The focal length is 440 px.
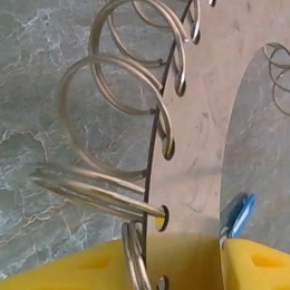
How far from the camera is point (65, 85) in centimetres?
17.8

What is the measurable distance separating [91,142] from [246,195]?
0.198m

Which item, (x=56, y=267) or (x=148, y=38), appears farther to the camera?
(x=148, y=38)

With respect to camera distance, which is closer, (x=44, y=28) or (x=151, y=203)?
(x=151, y=203)

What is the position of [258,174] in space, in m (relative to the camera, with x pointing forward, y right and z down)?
(0.380, 0.099, 0.025)

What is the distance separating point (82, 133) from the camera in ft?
0.649

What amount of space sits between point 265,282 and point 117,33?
6.13 inches

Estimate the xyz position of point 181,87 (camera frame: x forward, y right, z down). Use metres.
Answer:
(0.081, 0.007, -0.011)

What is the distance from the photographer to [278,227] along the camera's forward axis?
439mm

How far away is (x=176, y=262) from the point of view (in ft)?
0.268

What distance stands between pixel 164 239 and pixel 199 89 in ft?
0.096

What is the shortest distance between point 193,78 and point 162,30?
0.523ft

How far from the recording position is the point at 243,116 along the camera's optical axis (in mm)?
341

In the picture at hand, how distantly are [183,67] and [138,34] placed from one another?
0.477 feet

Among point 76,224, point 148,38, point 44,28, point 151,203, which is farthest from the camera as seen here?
point 148,38

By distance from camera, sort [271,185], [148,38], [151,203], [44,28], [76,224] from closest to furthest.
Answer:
[151,203] < [44,28] < [76,224] < [148,38] < [271,185]

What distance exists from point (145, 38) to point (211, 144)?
14.6cm

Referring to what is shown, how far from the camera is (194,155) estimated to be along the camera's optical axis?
3.37 inches

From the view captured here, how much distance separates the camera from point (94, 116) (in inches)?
7.94

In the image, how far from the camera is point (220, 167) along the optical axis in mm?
94

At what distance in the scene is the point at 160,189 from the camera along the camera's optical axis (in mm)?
78

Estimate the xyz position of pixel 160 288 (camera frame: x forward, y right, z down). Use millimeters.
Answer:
(78, 3, 24)
